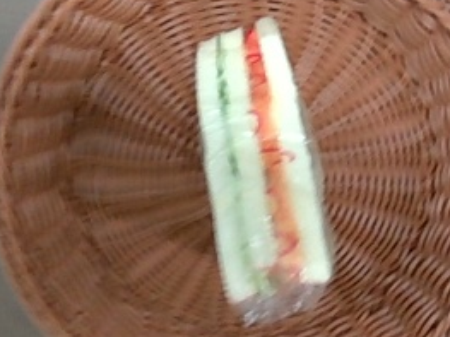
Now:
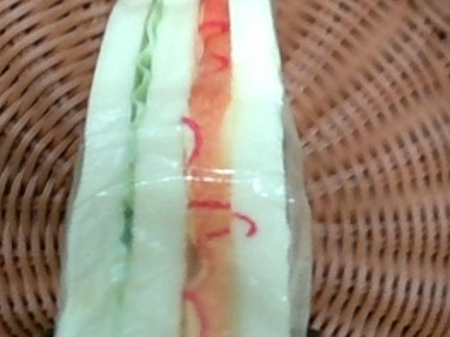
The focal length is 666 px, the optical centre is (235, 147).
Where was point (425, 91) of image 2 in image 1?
[377, 69]
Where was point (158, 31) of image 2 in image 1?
[225, 65]
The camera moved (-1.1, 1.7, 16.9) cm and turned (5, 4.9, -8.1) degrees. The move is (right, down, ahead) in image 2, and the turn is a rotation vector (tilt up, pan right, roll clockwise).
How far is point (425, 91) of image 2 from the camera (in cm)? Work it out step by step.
In image 1: (377, 69)
Lens distortion: small
With the camera's turn undone = (377, 69) rotated by (-5, -4.9, 8.1) degrees = (323, 144)
Shift in x = 323 - 425 = -102 px
Pixels from centre = 323 - 235 = 88 px
Depth = (focal length * move right - pixels from centre * move ahead) / shift = (666 * (-1.1) - 88 * 16.9) / (-102) = (-732.6 - 1487.2) / (-102) = -2219.8 / (-102) = 21.8 cm
